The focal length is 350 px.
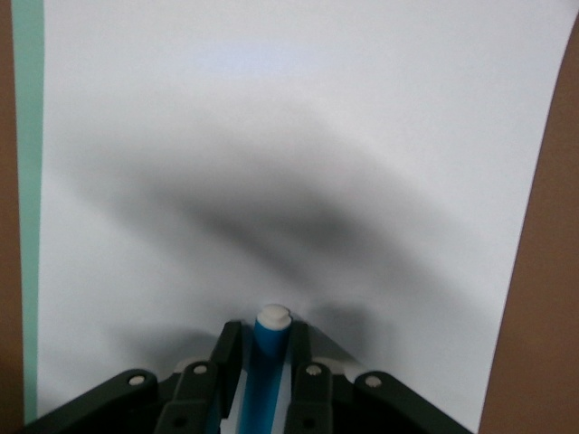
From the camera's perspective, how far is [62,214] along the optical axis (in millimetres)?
155

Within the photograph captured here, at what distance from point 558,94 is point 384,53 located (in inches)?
2.94

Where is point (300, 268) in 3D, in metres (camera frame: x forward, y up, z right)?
(0.156, -0.022, 0.004)

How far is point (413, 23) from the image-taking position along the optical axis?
0.14 m

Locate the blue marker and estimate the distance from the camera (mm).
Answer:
[268, 363], 149 mm

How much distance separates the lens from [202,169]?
0.492 ft

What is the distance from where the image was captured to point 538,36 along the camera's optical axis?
139 mm

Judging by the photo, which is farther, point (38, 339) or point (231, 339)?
point (38, 339)

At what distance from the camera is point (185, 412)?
3.57 inches

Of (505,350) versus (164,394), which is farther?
(505,350)

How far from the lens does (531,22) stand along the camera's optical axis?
138mm

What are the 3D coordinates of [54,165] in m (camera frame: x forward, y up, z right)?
(0.151, 0.023, -0.103)

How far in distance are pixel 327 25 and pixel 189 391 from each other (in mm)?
143

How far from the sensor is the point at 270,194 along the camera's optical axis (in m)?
0.15

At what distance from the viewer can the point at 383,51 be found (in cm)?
14.1

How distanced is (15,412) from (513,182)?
10.09 inches

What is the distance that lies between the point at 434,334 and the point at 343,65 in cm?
12.5
